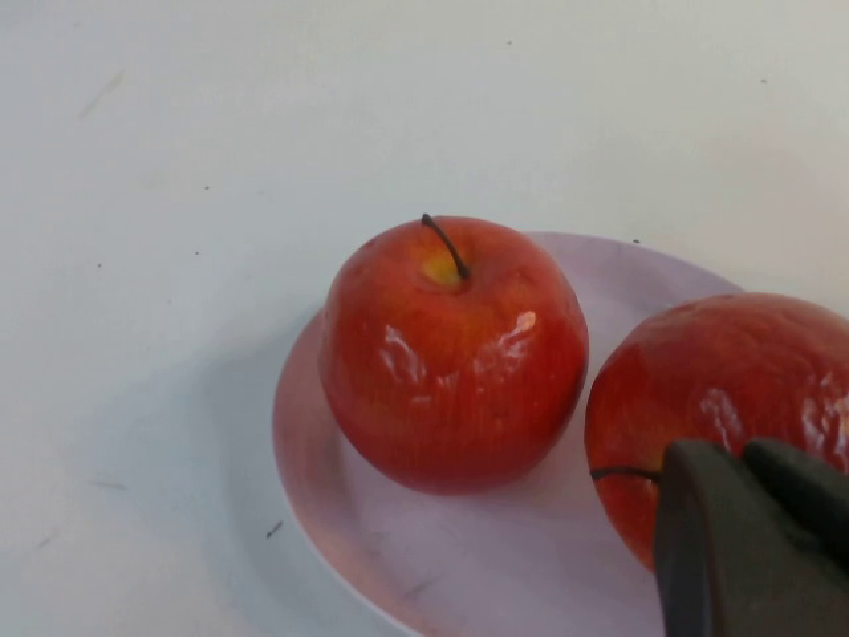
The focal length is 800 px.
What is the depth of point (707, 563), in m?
0.079
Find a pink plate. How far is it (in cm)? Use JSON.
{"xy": [525, 558], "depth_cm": 23.4}
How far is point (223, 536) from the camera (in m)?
0.239
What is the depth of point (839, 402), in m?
0.171
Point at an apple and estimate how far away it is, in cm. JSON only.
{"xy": [455, 345], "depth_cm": 20.7}
